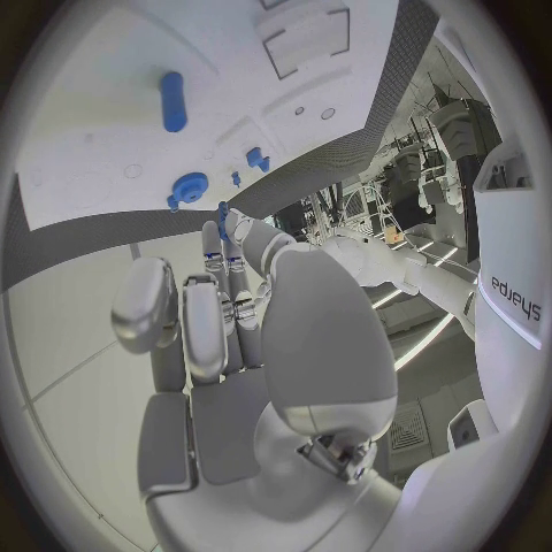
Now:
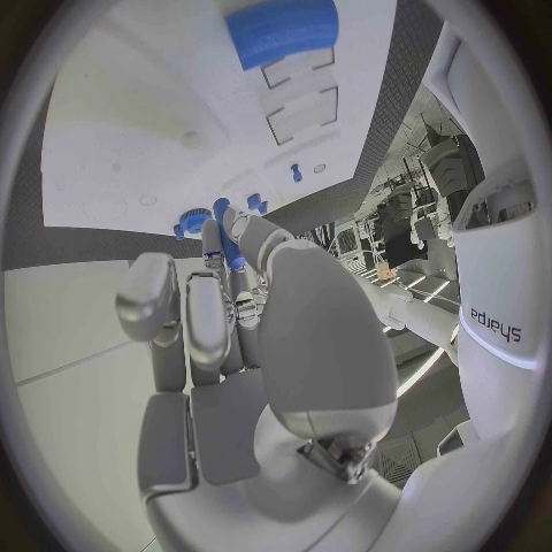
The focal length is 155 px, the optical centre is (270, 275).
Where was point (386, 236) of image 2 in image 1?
[394, 199]
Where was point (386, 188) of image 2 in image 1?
[393, 148]
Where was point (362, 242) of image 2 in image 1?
[369, 205]
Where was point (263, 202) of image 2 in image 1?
[265, 158]
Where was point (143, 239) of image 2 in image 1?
[136, 219]
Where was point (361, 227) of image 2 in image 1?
[367, 189]
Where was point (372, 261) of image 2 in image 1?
[378, 225]
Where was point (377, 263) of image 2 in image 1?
[384, 227]
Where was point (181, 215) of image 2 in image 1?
[173, 184]
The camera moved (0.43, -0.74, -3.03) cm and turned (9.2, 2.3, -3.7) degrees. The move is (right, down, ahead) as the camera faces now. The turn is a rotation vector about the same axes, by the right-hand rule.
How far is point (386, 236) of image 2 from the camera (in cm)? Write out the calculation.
In image 1: (394, 199)
Lens distortion: too large to triangulate
Depth by eye: about 212.6 cm
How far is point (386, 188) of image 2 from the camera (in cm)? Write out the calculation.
In image 1: (393, 148)
Lens distortion: too large to triangulate
Depth by eye: about 150.7 cm
